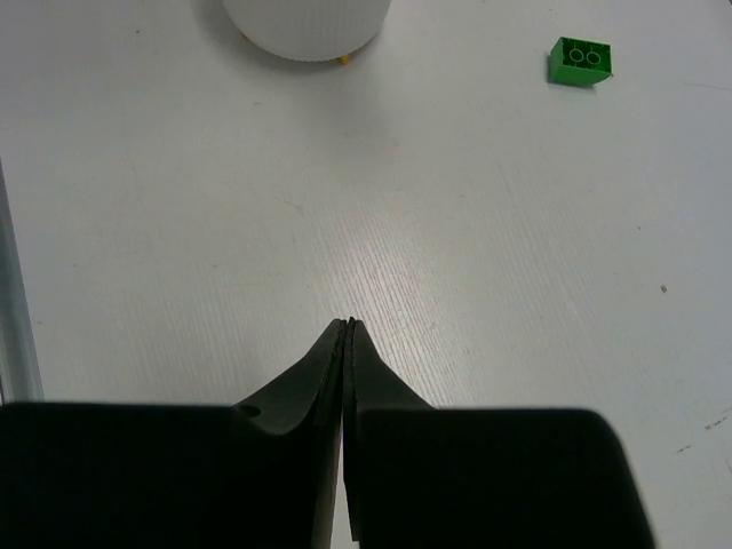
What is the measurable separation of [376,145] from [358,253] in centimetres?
9.7

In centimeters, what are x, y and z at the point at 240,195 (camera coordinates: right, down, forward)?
(-10.0, -6.9, 35.6)

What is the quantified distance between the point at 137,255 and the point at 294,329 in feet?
0.431

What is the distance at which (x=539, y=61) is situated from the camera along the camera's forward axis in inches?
16.40

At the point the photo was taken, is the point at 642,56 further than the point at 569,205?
Yes

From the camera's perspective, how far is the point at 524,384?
34.3cm

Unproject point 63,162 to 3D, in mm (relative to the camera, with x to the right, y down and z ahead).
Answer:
(-238, -93, 348)

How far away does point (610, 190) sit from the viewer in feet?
1.286

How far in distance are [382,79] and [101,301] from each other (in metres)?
0.293

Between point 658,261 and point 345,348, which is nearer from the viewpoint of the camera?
point 345,348

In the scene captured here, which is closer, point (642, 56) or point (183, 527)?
point (183, 527)

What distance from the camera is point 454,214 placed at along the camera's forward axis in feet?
1.217

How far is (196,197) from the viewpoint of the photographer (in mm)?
352

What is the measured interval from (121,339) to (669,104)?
519 mm

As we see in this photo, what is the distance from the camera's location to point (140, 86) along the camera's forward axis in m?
0.369

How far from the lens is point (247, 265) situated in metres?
0.343

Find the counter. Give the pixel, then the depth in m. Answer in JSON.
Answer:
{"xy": [482, 228], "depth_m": 0.371}

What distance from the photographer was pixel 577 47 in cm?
40.6
